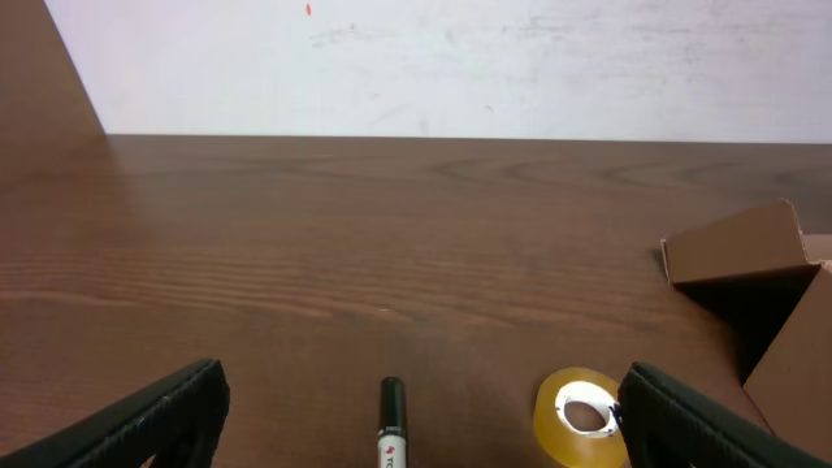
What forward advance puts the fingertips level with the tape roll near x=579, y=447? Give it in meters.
About 0.078 meters along the axis.
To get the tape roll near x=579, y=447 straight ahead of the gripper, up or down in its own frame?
Shift down.
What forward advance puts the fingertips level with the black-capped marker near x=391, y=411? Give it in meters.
About 0.102 meters along the axis.
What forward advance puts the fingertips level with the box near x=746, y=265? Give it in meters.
About 0.151 meters along the axis.
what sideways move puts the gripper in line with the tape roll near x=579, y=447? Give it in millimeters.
Probably 85 millimeters right.
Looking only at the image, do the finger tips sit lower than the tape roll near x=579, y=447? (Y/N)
N.
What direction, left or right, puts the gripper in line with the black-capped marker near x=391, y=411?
I'd say left.
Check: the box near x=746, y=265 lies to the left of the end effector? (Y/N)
N
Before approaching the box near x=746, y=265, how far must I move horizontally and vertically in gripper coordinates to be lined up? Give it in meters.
You'd move 0.200 meters right and 0.057 meters down.
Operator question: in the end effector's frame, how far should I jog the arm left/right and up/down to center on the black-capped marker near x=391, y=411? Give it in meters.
Shift 0.015 meters left and 0.126 meters down.
